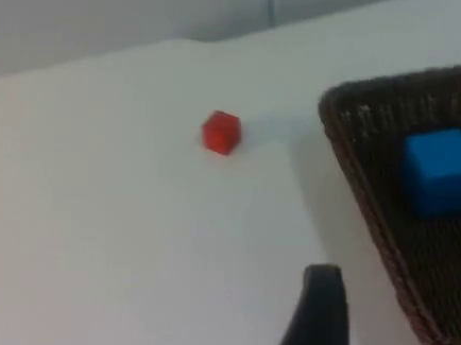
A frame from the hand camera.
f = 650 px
(1) Would a 20 millimetres slot accommodate the small red block widthwise? Reply YES or NO.
Solution: NO
(2) Estimate the true distance between the small red block at 222,131 and the small blue cube at 441,166. Measure in millimetres. A rough figure will do. Write numbers in words.
Solution: two hundred thirteen millimetres
(3) Depth check: which is nearer the camera, the small blue cube at 441,166 or the small red block?
Solution: the small blue cube
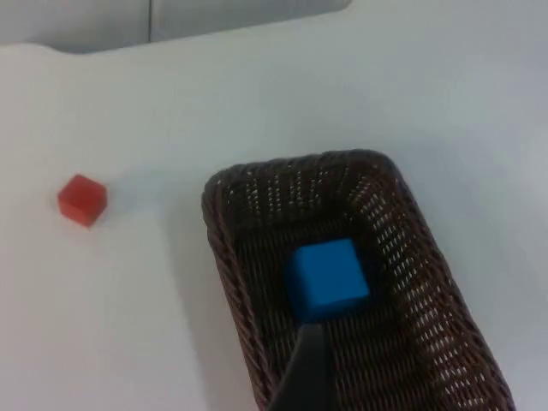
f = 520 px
(4) Would a 160 millimetres slot accommodate the small blue cube widthwise? Reply YES or NO.
Solution: YES
(5) Estimate the true distance between the small blue cube at 326,282 and the small red block at 82,199. Measure in millimetres. A rough figure will do. Write numbers in words.
Solution: two hundred fourteen millimetres
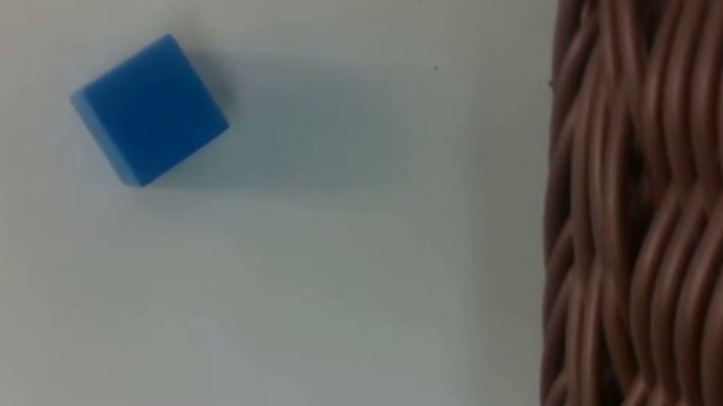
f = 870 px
(6) Would a 60 millimetres slot accommodate the small blue block widthwise? Reply YES or NO.
Solution: YES
